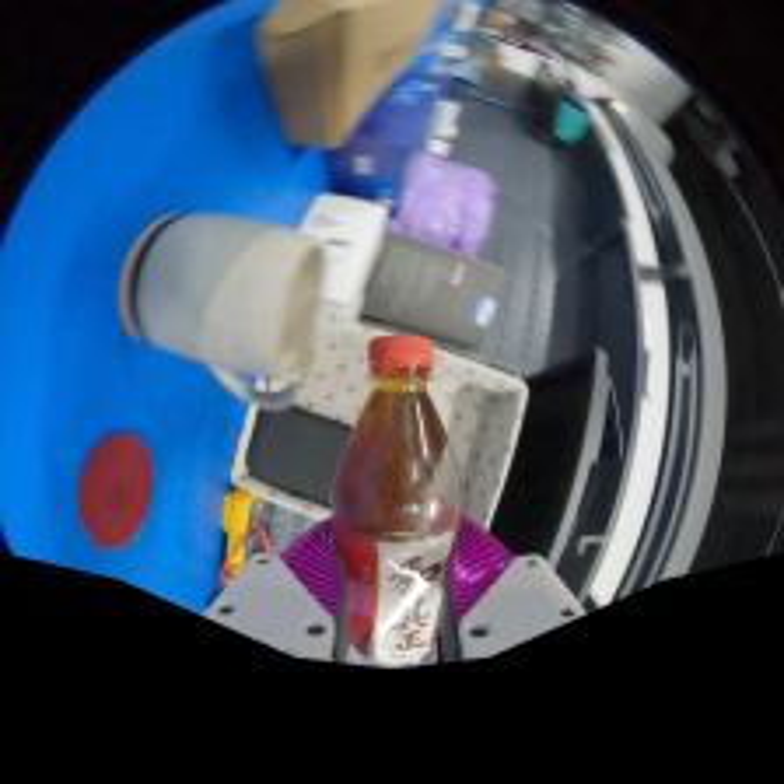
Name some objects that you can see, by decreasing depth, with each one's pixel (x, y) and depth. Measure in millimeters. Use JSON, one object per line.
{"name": "dark gray box", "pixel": [446, 295], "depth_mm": 433}
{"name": "purple plastic package", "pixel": [449, 204], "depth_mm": 428}
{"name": "yellow tool", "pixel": [236, 505], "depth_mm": 329}
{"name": "white box", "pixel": [351, 232], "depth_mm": 329}
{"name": "ceramic mug", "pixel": [222, 292], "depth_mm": 104}

